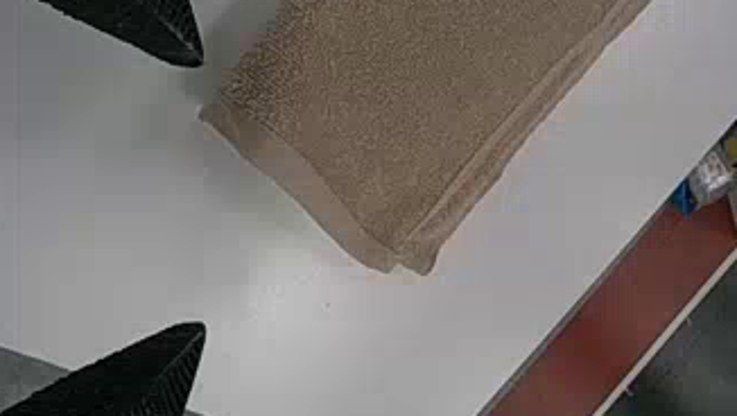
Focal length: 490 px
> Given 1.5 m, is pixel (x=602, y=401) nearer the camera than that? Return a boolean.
False
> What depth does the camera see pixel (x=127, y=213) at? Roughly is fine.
About 0.23 m
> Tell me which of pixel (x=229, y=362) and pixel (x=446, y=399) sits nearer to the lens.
Pixel (x=229, y=362)
